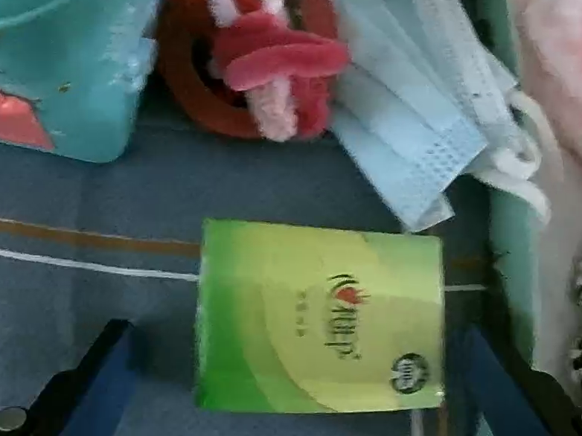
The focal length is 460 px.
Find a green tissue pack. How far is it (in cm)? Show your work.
Location: (312, 321)
Endpoints: (318, 412), (323, 229)
Size in pixels = √((323 - 318)² + (412 - 229)²) = 183 px
Real size ≈ 4.5 cm
Distance from the camera = focal length · real size / size in pixels = 460 · 4.5 / 183 = 11.3 cm
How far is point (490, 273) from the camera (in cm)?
14.5
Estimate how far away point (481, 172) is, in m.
0.13
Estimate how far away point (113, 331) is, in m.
0.10
